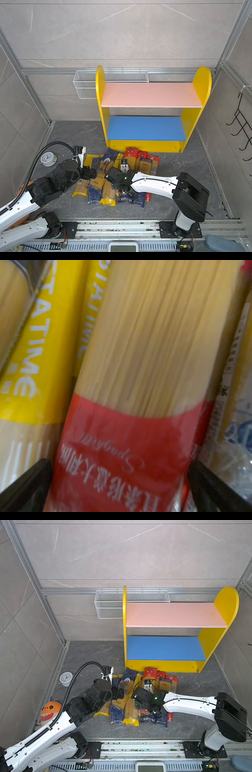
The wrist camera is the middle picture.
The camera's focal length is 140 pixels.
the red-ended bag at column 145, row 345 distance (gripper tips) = 7.4 centimetres.
